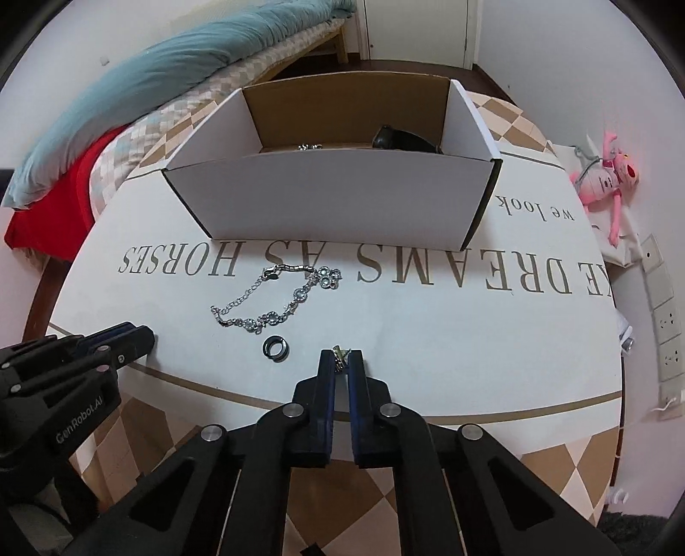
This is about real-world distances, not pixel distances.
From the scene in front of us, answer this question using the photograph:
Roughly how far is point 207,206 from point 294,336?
0.098 meters

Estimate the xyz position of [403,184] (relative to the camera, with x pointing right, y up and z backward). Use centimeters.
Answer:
(2.9, 4.9, -11.4)

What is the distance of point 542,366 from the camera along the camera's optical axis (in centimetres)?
11.4

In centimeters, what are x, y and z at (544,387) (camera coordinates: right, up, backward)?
(11.5, -5.4, -10.8)

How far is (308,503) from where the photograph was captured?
99 millimetres

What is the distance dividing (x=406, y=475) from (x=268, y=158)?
12.9cm

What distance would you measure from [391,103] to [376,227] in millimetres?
119

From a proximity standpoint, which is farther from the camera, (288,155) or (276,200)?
(276,200)

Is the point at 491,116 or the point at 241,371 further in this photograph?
the point at 491,116

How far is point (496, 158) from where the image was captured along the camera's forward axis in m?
0.088

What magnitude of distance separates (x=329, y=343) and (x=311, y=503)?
87 millimetres

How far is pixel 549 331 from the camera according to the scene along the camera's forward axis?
0.398 ft

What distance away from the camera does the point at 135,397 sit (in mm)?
130

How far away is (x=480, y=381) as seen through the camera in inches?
4.60

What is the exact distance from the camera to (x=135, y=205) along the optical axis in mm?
228

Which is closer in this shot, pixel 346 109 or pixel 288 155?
pixel 288 155

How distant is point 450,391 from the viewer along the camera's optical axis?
11.7 cm
